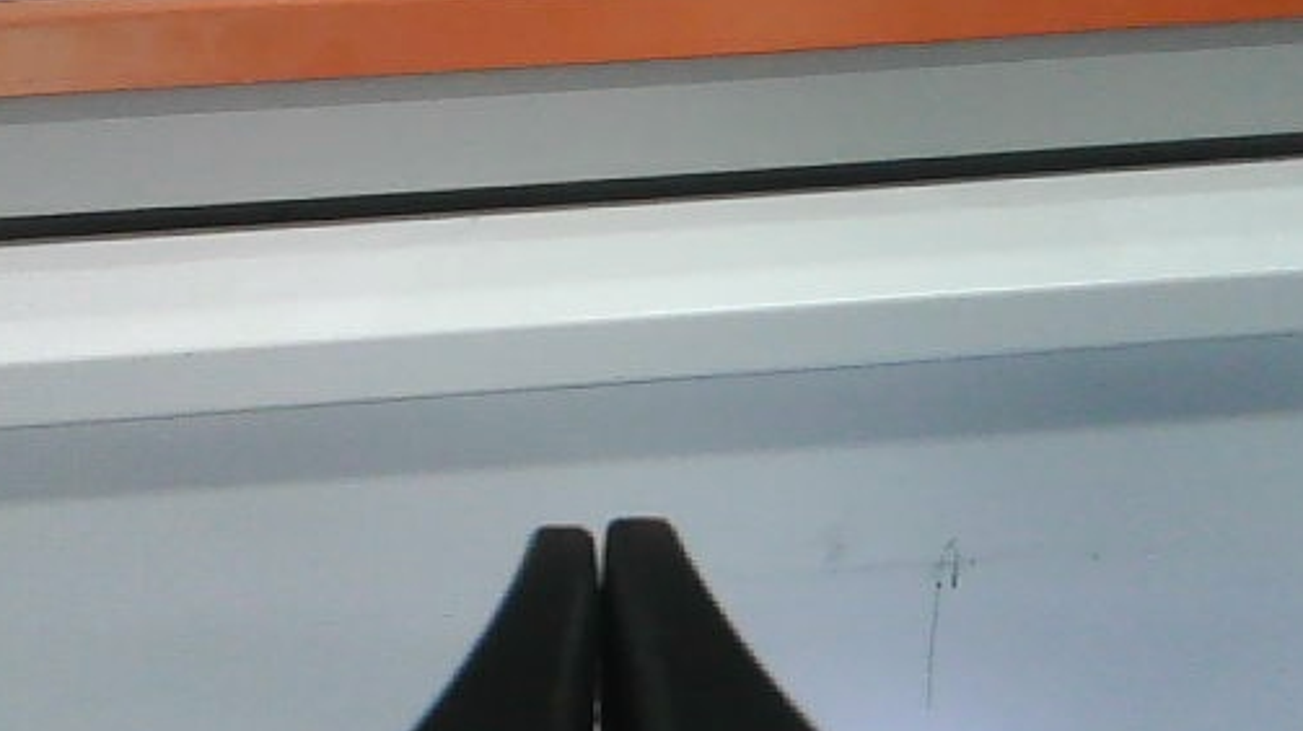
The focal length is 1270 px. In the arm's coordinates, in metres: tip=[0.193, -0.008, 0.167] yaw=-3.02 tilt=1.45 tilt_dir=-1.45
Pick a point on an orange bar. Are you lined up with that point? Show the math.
Orange bar: pixel (3, 47)
Spot straight below the gripper: below the picture
Offset right in the picture ≈ -0.150 m
Offset up in the picture ≈ 0.228 m
Picture right, in the arm's axes = (cos(yaw), sin(yaw)) = (cos(-3.02), sin(-3.02)) = (-0.993, -0.121)
Picture up, in the arm's axes = (-sin(yaw), cos(yaw)) = (0.121, -0.993)
Move = offset right × picture right + offset up × picture up = -0.150 × (-0.993, -0.121) + 0.228 × (0.121, -0.993) = (0.177, -0.208) m
Target = tip + move = (0.193, -0.008) + (0.177, -0.208) = (0.370, -0.216) m
Distance to move = √(0.177² + (-0.208)²) = 0.273 m
Lined up (within 0.02 m)? 0.273 ≥ 0.02, so no
